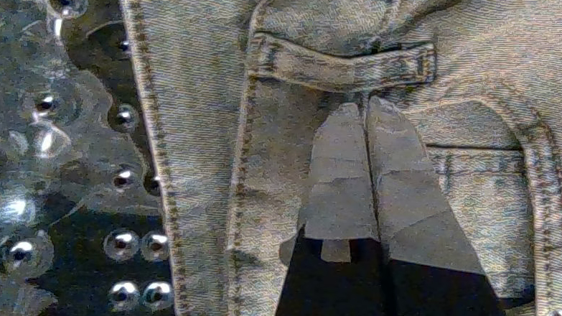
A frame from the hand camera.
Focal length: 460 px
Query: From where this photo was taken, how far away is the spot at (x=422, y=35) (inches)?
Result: about 5.3 in
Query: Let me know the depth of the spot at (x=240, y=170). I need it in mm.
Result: about 139 mm
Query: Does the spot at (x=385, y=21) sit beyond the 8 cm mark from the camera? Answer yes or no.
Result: yes
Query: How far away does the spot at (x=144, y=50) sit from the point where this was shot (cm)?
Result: about 13.5 cm
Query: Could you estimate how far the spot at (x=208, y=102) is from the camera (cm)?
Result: about 14.1 cm
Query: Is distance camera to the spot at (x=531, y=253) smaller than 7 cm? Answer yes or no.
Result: no
